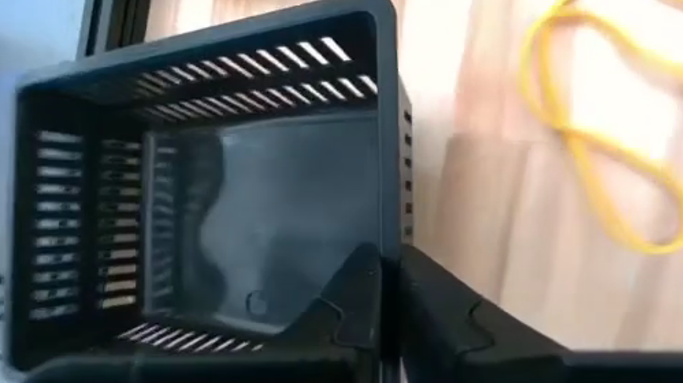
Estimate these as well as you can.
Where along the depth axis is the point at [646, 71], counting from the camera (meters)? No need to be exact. 0.13 m.
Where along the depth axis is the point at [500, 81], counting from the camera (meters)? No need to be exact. 0.15 m.
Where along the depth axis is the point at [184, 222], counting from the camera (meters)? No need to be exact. 0.20 m.
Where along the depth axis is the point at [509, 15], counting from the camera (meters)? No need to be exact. 0.15 m.
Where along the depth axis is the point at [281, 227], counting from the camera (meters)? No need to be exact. 0.18 m.
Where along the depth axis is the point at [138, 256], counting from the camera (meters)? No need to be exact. 0.20 m.
